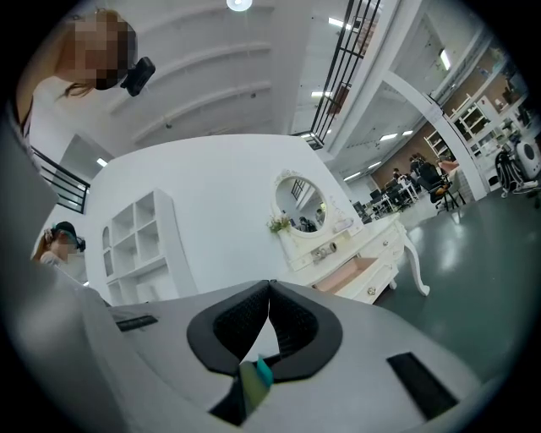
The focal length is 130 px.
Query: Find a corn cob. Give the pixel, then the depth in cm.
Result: corn cob not visible
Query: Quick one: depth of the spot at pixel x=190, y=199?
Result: approximately 112 centimetres
